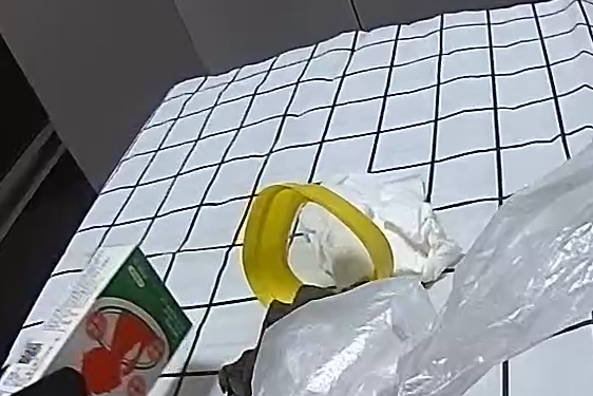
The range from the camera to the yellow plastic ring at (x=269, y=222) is 29 cm.
